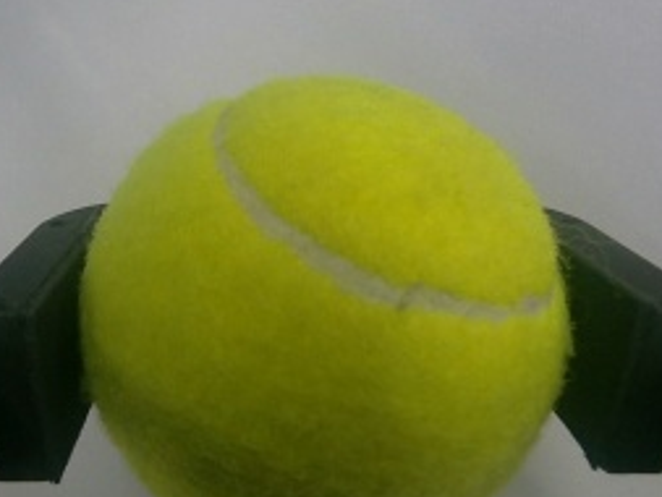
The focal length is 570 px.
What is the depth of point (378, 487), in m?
0.064
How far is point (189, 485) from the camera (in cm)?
6.9
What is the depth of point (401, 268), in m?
0.064
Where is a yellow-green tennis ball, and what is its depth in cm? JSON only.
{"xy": [325, 309], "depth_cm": 6.3}
